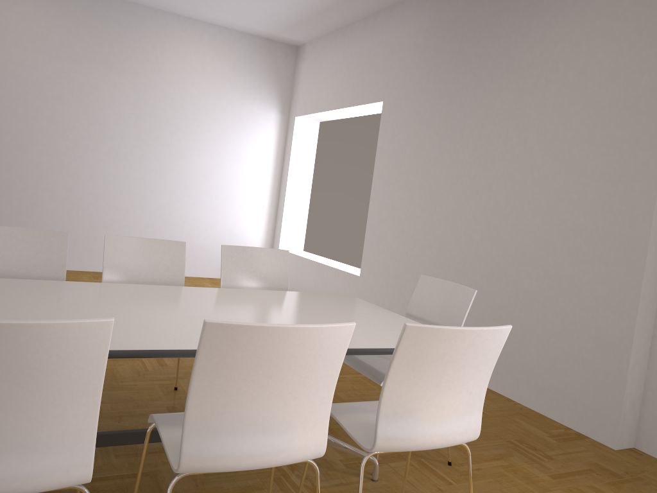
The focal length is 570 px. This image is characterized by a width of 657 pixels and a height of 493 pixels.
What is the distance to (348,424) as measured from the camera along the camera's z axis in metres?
2.12

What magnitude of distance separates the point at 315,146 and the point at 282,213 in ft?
3.63

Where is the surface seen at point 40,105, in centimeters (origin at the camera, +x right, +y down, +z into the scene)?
(-351, -157, 693)

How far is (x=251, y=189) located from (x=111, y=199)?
6.29 ft

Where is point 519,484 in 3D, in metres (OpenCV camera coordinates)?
(0.96, 1.26, 2.86)

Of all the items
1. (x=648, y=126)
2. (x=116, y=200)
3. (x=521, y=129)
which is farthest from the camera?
(x=116, y=200)

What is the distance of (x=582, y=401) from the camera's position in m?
3.73

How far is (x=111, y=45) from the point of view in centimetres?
722

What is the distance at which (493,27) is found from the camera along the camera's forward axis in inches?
189

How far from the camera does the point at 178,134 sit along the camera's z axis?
772 cm

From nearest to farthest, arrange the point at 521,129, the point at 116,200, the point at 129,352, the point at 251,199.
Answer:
the point at 129,352
the point at 521,129
the point at 116,200
the point at 251,199

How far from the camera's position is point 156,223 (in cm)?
772

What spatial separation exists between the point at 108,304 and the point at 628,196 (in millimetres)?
3099

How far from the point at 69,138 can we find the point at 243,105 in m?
2.35

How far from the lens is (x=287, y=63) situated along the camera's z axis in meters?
8.34

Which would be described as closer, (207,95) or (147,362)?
(147,362)

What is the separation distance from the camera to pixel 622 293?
3.56m

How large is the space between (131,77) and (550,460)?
6.53m

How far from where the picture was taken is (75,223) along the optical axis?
23.8 feet

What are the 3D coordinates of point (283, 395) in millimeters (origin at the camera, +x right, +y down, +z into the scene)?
(-133, 480, 1701)

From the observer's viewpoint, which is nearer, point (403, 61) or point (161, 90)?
point (403, 61)

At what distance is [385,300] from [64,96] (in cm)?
468

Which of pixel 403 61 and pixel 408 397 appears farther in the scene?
pixel 403 61
